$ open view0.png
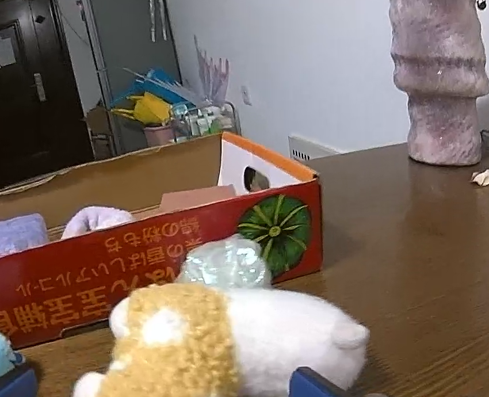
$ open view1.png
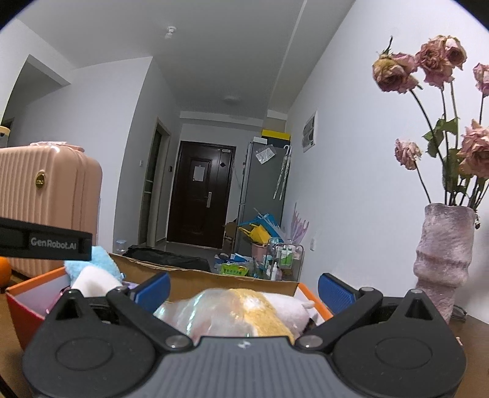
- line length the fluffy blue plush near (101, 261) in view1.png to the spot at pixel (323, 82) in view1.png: 216.5 centimetres
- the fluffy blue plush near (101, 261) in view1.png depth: 25.7 centimetres
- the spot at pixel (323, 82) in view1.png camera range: 171.5 centimetres
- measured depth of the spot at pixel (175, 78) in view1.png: 280.8 centimetres
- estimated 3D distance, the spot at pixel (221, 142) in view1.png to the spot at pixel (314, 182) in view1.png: 311.9 centimetres
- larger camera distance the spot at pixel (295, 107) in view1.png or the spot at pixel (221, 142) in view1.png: the spot at pixel (221, 142) in view1.png
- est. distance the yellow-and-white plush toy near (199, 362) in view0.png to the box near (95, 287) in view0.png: 12.1 centimetres
